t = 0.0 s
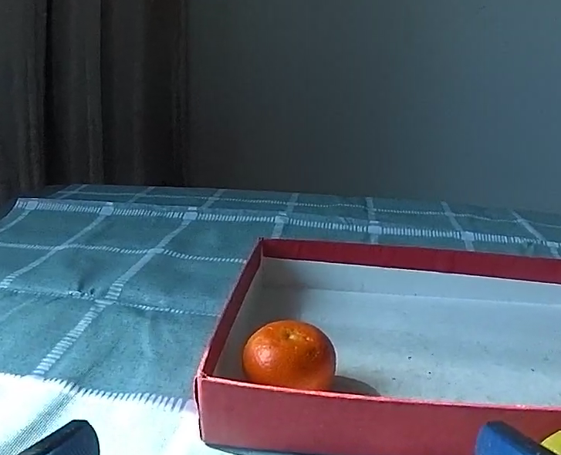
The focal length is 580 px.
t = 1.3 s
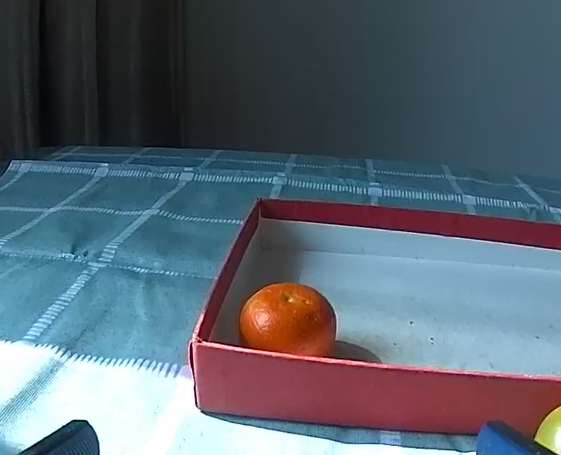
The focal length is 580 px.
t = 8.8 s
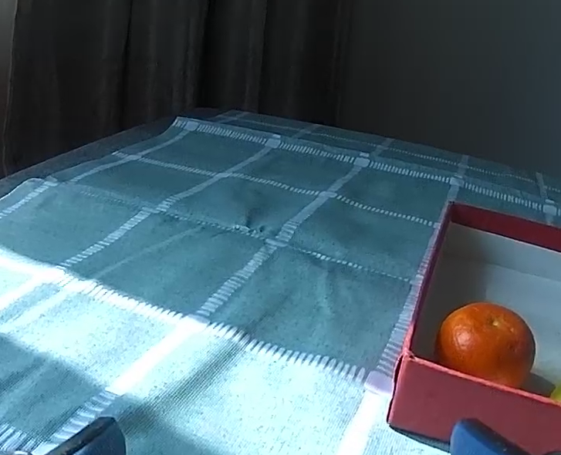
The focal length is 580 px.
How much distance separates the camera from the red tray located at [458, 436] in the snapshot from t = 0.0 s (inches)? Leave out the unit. 8.4
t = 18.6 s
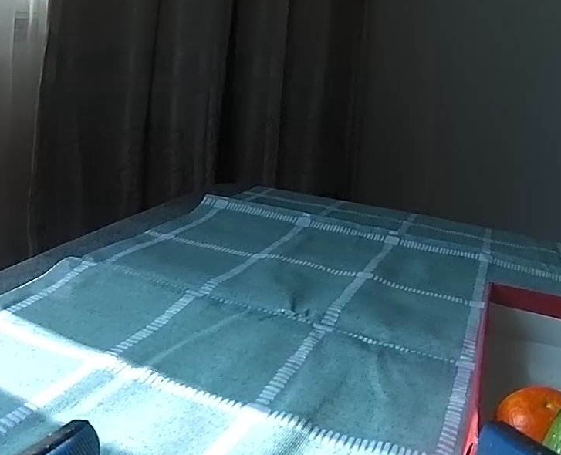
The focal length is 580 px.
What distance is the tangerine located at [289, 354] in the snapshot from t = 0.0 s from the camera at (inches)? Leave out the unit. 9.9
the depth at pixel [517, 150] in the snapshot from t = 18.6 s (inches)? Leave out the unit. 46.6
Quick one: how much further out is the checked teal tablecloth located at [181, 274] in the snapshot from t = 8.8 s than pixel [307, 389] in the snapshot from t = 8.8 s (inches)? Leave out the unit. 3.1
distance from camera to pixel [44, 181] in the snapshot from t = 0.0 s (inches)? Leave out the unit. 38.5
